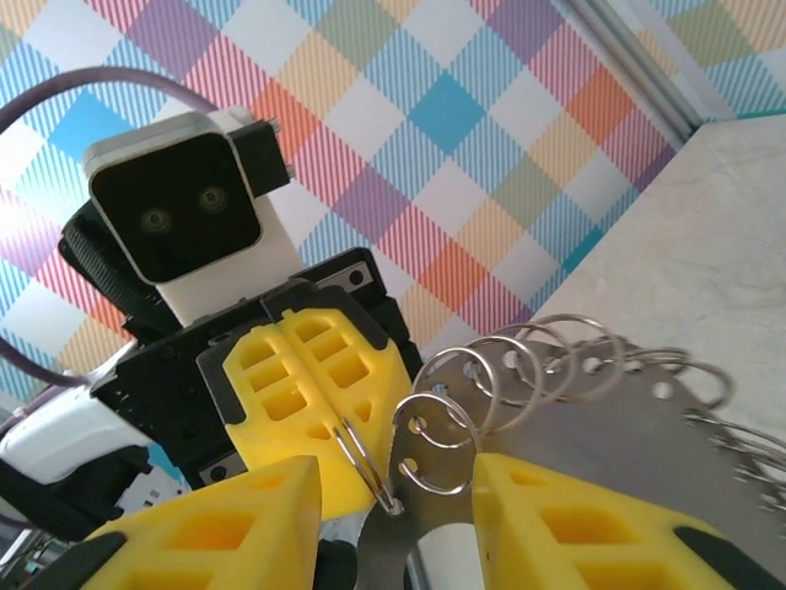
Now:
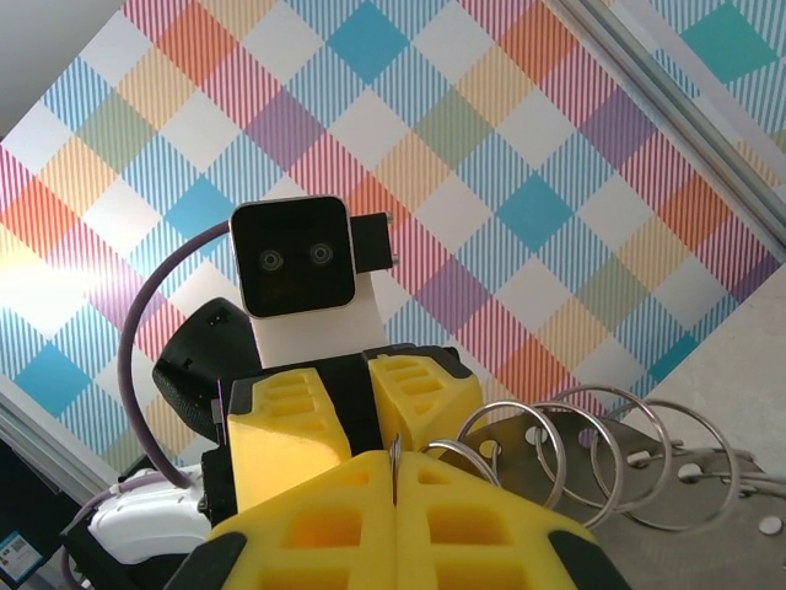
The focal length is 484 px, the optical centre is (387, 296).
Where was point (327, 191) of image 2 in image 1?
[228, 102]
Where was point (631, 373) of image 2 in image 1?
[547, 268]
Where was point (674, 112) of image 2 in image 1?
[580, 0]
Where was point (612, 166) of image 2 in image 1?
[521, 61]
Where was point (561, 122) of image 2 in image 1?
[469, 14]
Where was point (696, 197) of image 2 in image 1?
[602, 90]
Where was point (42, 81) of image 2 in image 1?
out of view
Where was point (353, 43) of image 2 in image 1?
out of view
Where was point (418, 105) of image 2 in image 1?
out of view
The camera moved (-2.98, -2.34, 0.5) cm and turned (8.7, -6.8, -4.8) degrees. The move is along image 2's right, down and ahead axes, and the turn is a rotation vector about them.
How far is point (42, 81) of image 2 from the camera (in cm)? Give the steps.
Same point in image 1: out of view, so can't triangulate
Depth ~ 80.3 cm
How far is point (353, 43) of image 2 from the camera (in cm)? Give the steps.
Same point in image 1: out of view, so can't triangulate
Depth ~ 69.6 cm
